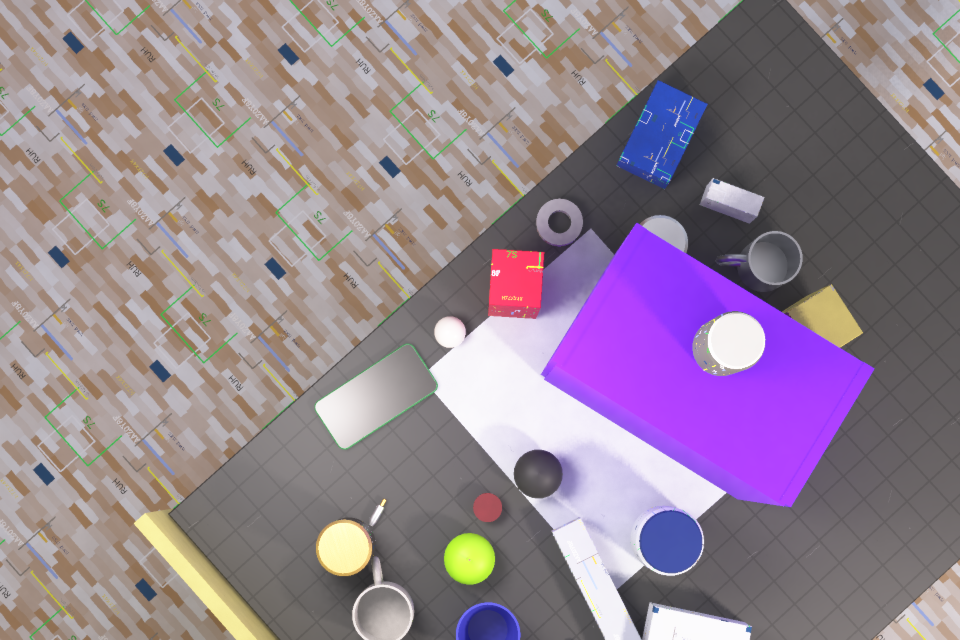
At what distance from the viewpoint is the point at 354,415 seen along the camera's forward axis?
281.1cm

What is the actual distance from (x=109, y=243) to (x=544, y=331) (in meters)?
1.22

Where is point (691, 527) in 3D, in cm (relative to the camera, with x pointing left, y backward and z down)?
(-27.7, -268.8, 27.1)

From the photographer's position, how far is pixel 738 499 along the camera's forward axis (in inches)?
110.77

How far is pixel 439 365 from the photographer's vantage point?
2824 millimetres

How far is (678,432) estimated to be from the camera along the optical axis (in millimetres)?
2398

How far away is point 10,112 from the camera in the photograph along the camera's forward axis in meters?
3.78

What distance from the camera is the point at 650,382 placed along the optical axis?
240.2cm

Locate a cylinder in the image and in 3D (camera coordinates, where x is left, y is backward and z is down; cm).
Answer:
(487,507), at (-1.0, -279.0, 25.5)

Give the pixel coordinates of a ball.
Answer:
[449,332]

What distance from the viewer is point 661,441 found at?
258.9 cm

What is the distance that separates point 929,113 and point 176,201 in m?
1.39

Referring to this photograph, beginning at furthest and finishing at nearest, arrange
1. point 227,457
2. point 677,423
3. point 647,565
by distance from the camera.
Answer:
1. point 227,457
2. point 647,565
3. point 677,423

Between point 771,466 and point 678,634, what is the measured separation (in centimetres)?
41.6

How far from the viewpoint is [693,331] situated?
2.41 meters

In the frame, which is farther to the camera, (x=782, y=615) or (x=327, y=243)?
(x=327, y=243)

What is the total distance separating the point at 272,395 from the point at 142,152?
0.51 m

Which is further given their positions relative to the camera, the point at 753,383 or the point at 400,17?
the point at 400,17

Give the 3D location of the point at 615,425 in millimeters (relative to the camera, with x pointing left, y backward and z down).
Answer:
(-186, -2819, 145)
